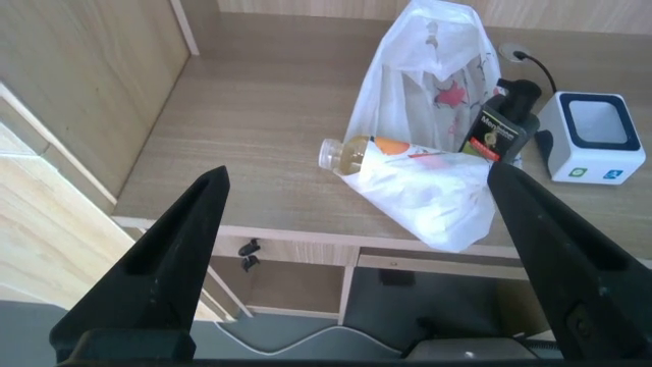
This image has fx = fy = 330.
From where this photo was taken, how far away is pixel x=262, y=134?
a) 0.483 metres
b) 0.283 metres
a
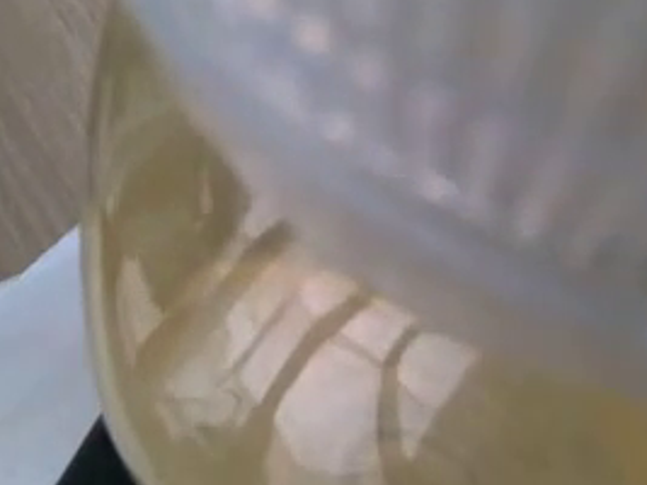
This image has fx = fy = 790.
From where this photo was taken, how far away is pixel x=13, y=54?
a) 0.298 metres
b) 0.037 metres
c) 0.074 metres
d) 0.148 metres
a
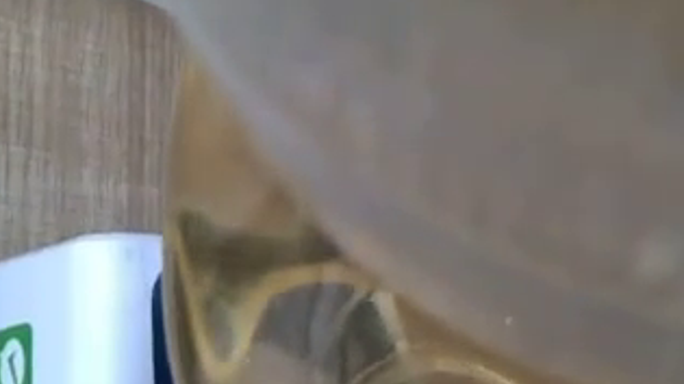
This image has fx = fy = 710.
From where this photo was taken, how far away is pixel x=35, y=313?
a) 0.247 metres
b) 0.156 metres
b
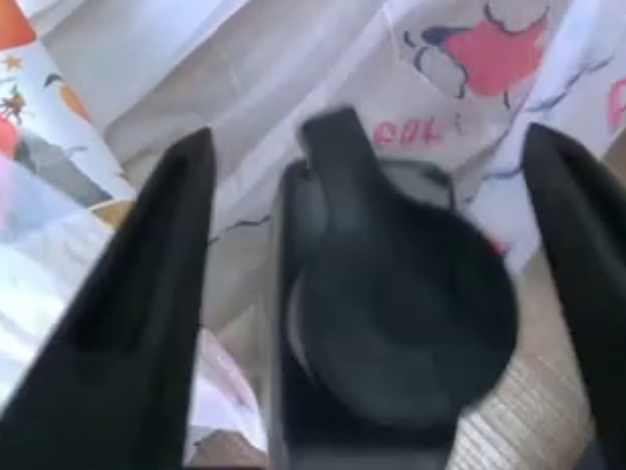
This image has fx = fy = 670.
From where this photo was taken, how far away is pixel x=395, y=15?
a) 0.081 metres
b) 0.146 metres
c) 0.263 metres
c
